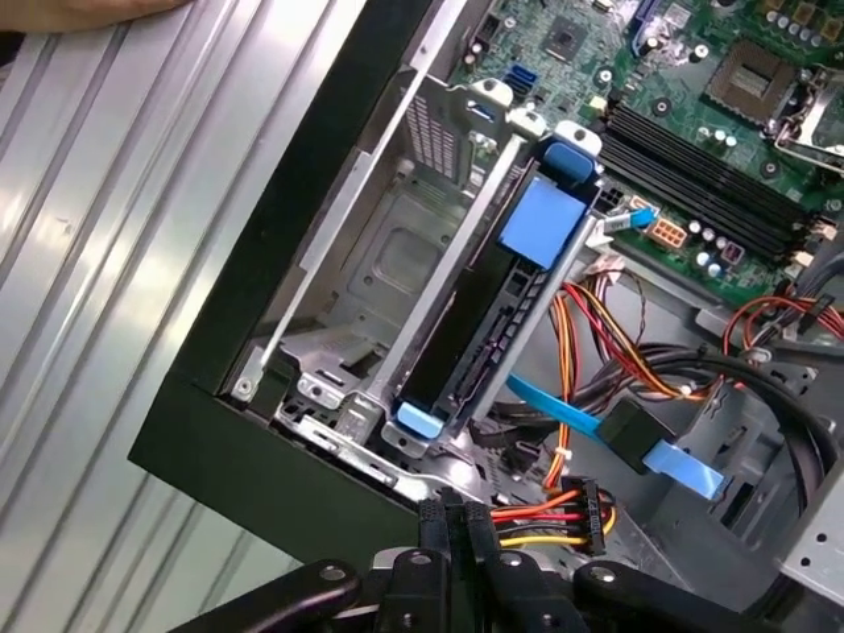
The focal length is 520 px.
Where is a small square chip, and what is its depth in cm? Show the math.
Pixel: (752, 79)
Endpoints: (721, 64), (782, 98)
Size in pixels = √((782 - 721)² + (98 - 64)²) = 70 px
Actual size ≈ 4.2 cm
Depth = focal length · actual size / size in pixels = 520 · 4.2 / 70 = 31.2 cm
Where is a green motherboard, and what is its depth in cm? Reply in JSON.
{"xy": [587, 49], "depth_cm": 31.4}
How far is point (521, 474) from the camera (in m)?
0.287
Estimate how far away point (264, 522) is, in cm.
17.7
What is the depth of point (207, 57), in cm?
34.6
